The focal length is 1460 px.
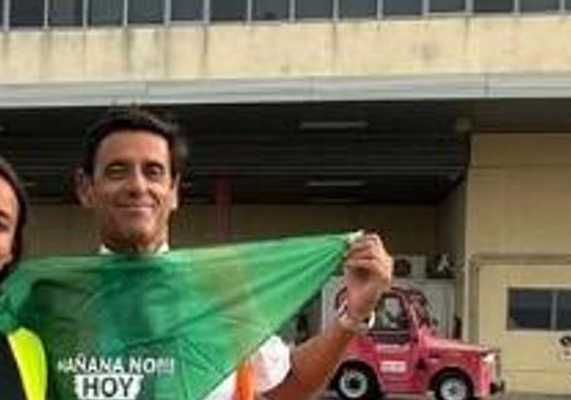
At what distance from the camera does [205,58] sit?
110 ft

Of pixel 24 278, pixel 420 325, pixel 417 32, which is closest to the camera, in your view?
pixel 24 278

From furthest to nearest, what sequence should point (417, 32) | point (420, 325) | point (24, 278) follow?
point (417, 32), point (420, 325), point (24, 278)

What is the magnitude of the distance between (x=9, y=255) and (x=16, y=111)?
2950 cm

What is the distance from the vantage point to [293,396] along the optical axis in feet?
12.7

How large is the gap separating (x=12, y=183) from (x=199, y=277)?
63 cm

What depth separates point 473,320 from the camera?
32387 millimetres

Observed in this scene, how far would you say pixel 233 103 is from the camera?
30469 mm

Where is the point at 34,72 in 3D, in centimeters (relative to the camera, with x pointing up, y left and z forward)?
(303, 595, 3441)

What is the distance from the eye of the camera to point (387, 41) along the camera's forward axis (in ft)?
107

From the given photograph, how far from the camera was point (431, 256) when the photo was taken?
40.3 metres

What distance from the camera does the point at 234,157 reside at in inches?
1381

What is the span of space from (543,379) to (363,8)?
29.7 feet

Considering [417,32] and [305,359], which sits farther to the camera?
[417,32]

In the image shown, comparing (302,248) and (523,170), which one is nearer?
(302,248)

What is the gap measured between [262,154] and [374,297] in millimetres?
31322

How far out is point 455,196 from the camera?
35866mm

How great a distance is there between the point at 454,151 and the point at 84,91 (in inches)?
336

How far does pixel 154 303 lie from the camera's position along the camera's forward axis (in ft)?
11.7

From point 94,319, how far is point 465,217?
29.8 m

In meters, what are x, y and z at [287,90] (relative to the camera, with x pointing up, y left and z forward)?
(2.25, -0.04, 29.95)

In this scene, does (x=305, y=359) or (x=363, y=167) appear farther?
(x=363, y=167)

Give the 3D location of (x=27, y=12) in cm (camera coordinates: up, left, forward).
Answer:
(451, 621, 3478)
